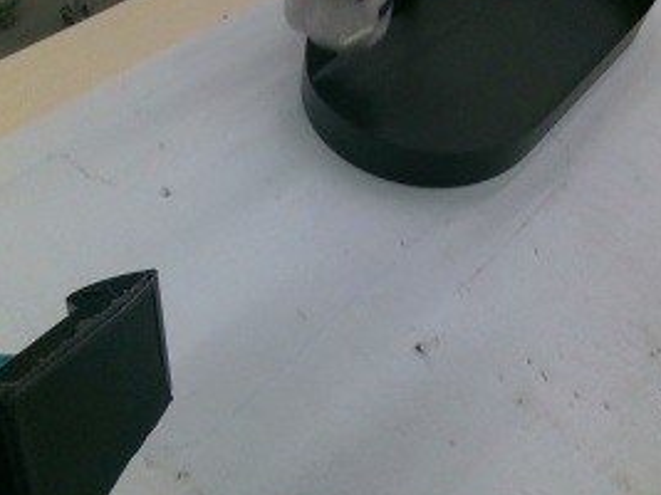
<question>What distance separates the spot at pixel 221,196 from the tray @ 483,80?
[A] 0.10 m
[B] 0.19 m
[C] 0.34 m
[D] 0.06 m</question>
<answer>B</answer>
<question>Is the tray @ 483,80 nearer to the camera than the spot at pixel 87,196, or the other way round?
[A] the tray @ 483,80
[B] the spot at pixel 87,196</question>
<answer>B</answer>
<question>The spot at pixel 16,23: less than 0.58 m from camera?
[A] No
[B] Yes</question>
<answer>A</answer>
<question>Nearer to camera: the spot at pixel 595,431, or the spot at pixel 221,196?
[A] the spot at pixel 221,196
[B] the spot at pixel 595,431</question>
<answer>B</answer>
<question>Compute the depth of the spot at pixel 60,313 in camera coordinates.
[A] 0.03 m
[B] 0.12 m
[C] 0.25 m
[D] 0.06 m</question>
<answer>C</answer>
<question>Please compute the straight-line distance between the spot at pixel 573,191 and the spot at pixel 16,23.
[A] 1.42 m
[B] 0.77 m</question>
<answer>A</answer>
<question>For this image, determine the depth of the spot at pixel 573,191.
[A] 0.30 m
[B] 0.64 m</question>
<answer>A</answer>
